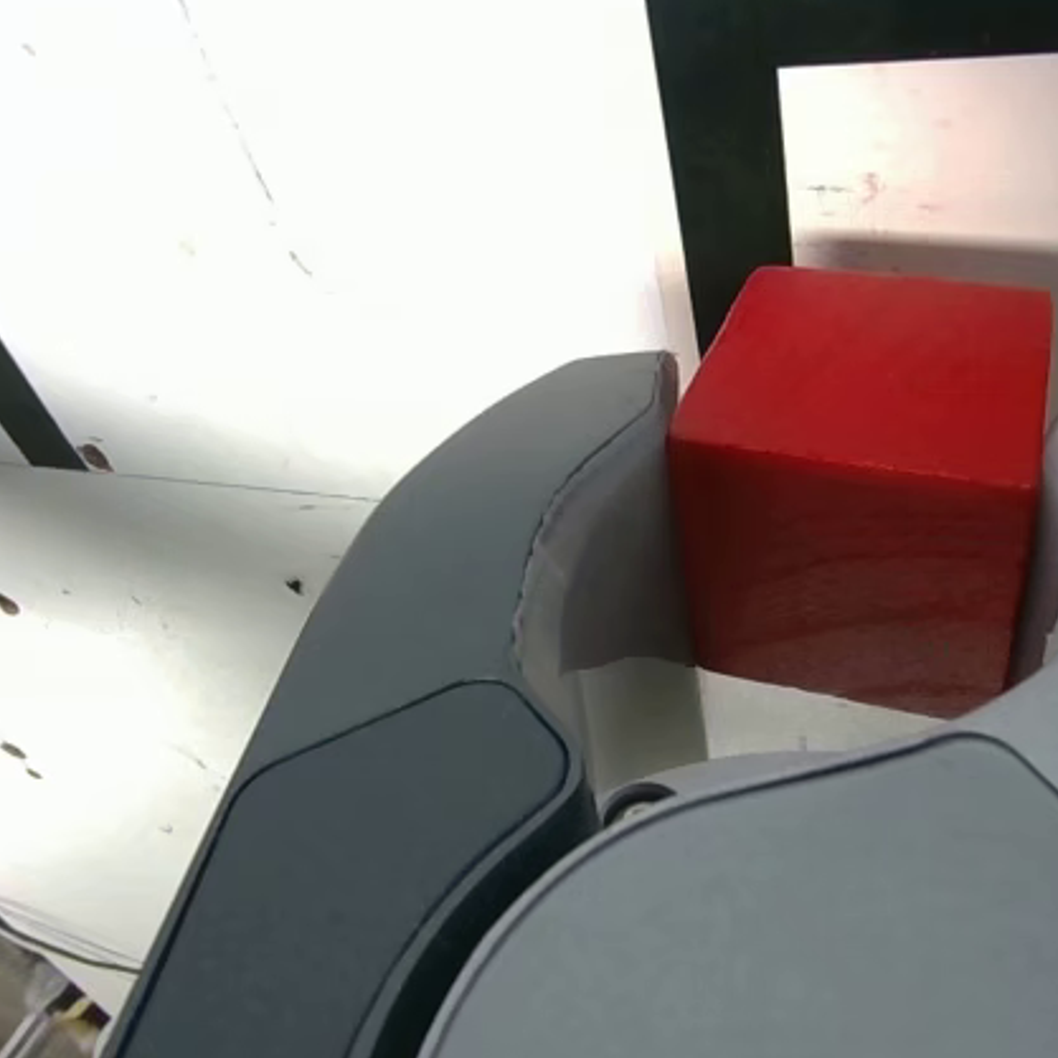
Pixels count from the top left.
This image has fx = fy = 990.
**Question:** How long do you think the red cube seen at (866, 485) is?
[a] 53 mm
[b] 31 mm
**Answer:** a

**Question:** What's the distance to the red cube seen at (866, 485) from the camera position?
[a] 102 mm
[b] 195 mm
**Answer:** a

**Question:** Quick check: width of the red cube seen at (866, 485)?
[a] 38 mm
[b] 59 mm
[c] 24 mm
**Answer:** a

